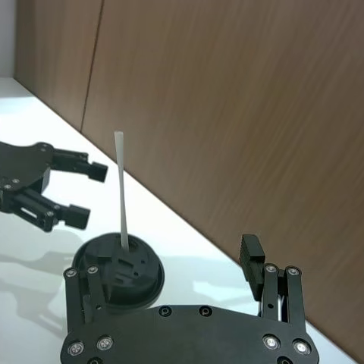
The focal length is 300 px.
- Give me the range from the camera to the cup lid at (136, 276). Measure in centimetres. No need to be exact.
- 27 centimetres.
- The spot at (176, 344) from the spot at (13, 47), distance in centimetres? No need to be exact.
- 93 centimetres.
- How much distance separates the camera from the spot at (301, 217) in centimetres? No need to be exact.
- 41 centimetres.
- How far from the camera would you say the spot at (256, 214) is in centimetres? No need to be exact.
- 46 centimetres.
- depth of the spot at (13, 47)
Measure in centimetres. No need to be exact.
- 79 centimetres.
